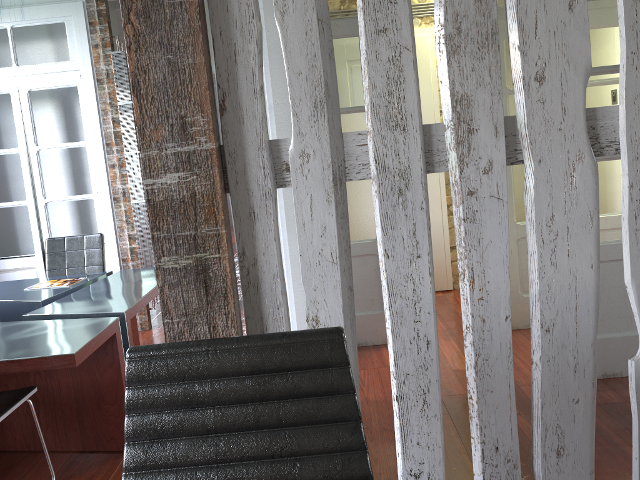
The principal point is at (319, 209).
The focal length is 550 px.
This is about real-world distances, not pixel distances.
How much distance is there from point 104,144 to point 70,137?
0.56 meters

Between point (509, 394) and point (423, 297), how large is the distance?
13.0 inches

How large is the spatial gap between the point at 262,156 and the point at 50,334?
171 cm

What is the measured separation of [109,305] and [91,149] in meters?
2.03

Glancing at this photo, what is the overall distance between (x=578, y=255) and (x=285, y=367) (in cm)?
79

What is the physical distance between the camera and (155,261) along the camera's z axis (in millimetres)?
1312

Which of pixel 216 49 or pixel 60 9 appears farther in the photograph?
pixel 60 9

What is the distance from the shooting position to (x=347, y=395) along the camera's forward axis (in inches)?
40.7

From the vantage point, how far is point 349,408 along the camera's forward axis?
1028 millimetres

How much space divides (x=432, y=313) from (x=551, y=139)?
508 mm

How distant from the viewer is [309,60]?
130 centimetres

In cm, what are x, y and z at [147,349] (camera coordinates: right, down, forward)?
(-32, 26, 104)

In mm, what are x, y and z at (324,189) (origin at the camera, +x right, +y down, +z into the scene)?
(11, -47, 1335)

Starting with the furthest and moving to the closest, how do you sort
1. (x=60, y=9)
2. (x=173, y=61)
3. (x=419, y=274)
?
(x=60, y=9)
(x=419, y=274)
(x=173, y=61)

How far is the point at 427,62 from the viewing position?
4.70 meters

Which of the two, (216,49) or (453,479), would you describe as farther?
(453,479)

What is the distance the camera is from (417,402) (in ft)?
4.56

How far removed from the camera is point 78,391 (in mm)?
2688

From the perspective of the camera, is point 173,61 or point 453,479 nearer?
point 173,61

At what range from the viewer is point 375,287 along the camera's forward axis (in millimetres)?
3753

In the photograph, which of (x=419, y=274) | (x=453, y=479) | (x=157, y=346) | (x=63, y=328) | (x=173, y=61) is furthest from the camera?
(x=63, y=328)

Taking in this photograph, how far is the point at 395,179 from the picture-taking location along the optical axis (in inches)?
52.5

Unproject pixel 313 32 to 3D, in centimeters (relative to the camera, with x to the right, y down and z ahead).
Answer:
(-2, -41, 130)
